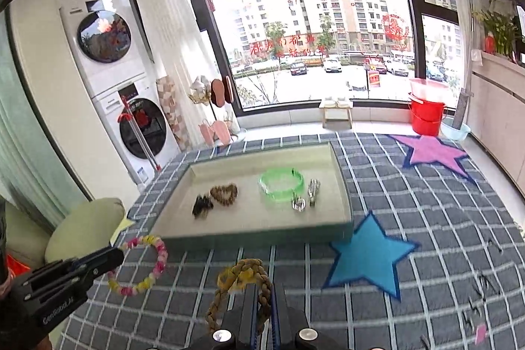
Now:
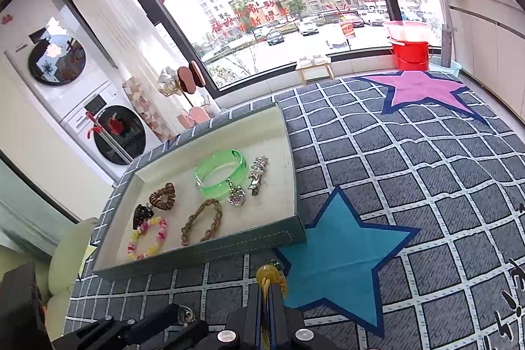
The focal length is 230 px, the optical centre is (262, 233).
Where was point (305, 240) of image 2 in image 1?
[350, 240]
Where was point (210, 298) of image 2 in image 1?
[278, 271]
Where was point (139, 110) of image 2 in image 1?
[166, 109]
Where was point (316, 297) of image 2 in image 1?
[358, 273]
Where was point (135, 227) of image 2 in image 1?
[194, 212]
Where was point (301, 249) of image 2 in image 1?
[347, 245]
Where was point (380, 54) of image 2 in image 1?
[399, 108]
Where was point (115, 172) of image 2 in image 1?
[131, 161]
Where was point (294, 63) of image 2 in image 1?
[319, 101]
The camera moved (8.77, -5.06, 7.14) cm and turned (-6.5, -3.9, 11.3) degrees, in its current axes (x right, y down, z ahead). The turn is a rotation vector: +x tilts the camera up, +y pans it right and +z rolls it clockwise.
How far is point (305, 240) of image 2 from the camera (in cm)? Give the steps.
Match in image 1: (350, 240)
Lens distortion: too large to triangulate
Depth ~ 18.7 cm
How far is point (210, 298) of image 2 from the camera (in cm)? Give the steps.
Match in image 1: (278, 271)
Lens distortion: small
Without the rotation = (278, 271) rotated by (6.5, 3.9, -11.3) degrees = (298, 240)
Disparity in x = 298 - 210 = 88 px
Pixels from centre = 298 - 262 = 36 px
Depth = (focal length * move right - pixels from centre * move ahead) / disparity = (230 * 8.77 - 36 * 7.14) / 88 = (2017.1 - 257.04) / 88 = 1760.06 / 88 = 20.0 cm
